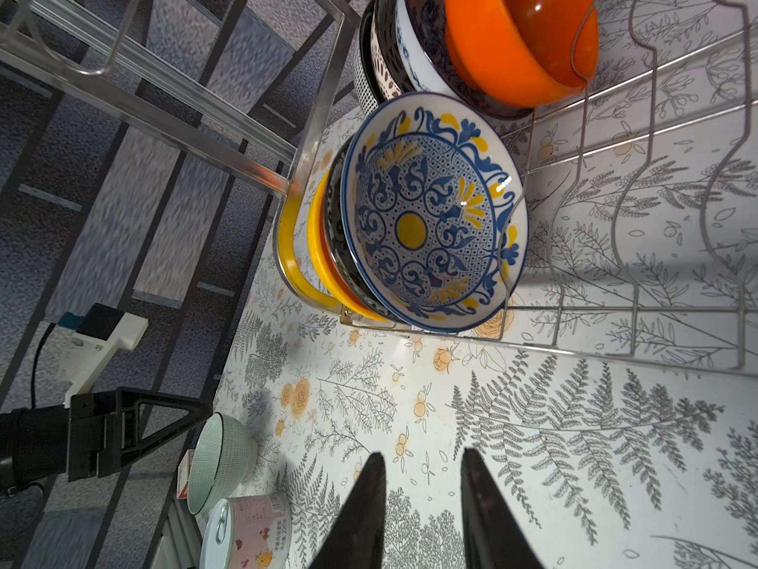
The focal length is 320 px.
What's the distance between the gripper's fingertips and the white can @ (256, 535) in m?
The fingertips are 0.335 m from the white can @ (256, 535).
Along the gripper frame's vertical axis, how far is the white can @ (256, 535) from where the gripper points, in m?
The up/down offset of the white can @ (256, 535) from the tool axis, in the gripper's own frame, is 0.265 m down.
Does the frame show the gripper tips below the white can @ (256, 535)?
No.
